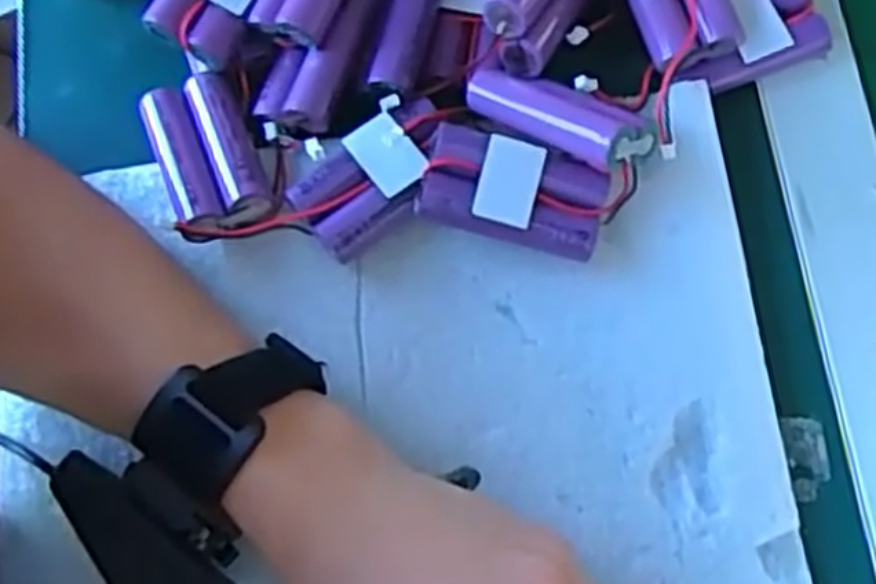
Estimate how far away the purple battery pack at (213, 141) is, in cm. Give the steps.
Opposite edges: (190, 76), (245, 226)
Actual span ≈ 6.1 cm
Span in the image = √((245 − 190)² + (226 − 76)²) = 160 px
Focal length ≈ 1050 px
Depth = focal length × actual span / span in the image = 1050 × 6.1 / 160 = 40.0 cm
